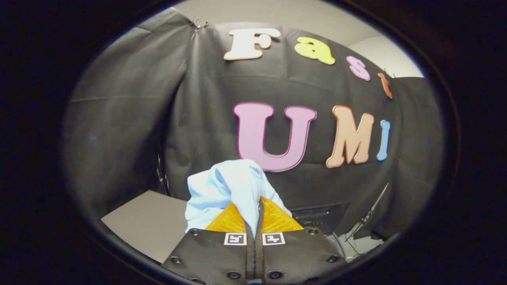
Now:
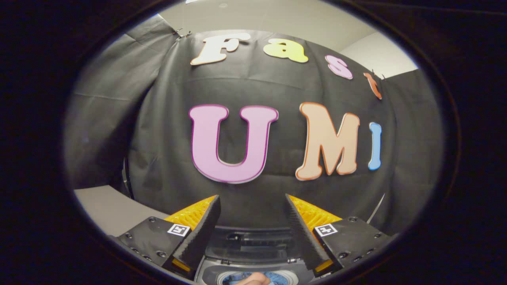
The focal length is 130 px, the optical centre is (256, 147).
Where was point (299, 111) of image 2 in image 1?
[331, 112]
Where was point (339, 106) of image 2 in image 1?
[359, 106]
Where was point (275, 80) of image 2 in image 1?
[310, 82]
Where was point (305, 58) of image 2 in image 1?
[333, 60]
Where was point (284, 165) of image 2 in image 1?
[316, 155]
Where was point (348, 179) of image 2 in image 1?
[361, 167]
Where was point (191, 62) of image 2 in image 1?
[225, 57]
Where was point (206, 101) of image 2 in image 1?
[249, 98]
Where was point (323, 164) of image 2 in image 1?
[345, 154]
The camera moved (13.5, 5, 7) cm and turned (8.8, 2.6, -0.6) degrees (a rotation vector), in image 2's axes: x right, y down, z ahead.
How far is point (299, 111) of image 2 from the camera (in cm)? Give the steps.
Match in image 1: (331, 112)
Lens distortion: too large to triangulate
Depth by eye ≈ 41.6 cm
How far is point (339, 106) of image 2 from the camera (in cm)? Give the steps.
Match in image 1: (359, 106)
Lens distortion: too large to triangulate
Depth by eye ≈ 44.0 cm
